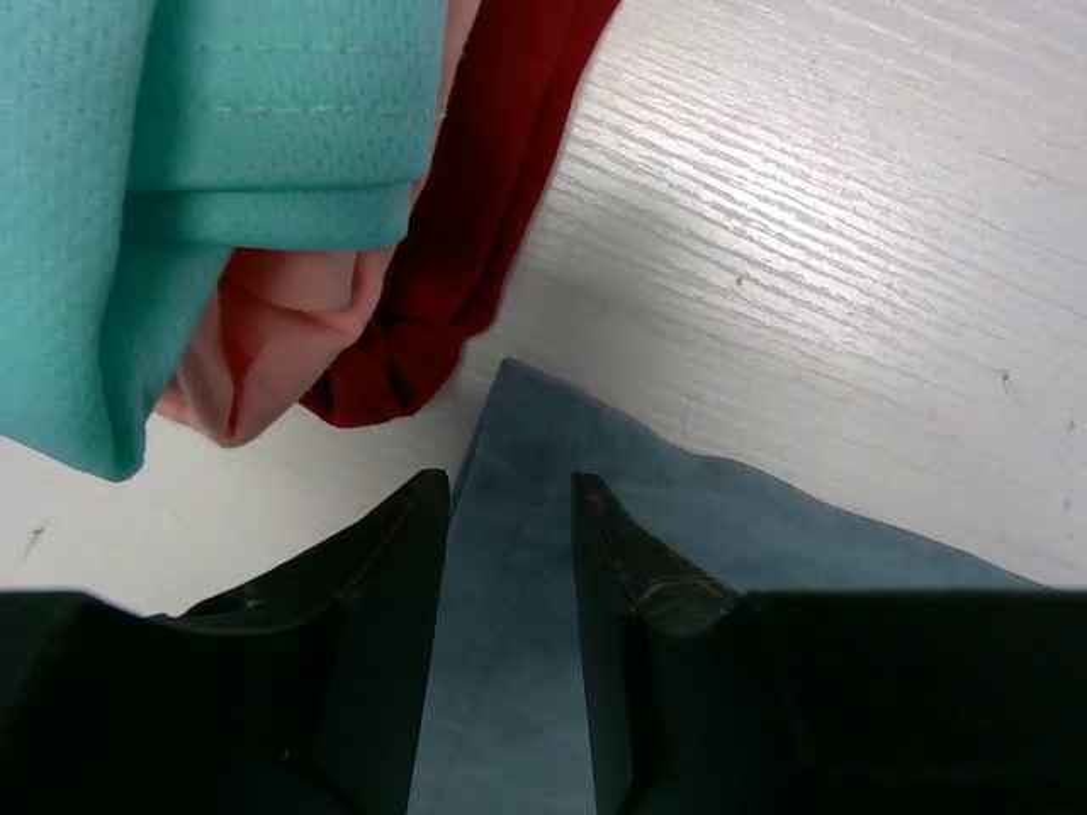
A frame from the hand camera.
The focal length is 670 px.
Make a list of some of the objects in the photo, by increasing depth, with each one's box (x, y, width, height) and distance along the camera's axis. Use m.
turquoise cloth: [0, 0, 447, 481]; 0.070 m
pink cloth: [156, 0, 325, 447]; 0.112 m
dark red cloth: [302, 0, 318, 428]; 0.132 m
blue-gray cloth: [409, 362, 620, 453]; 0.187 m

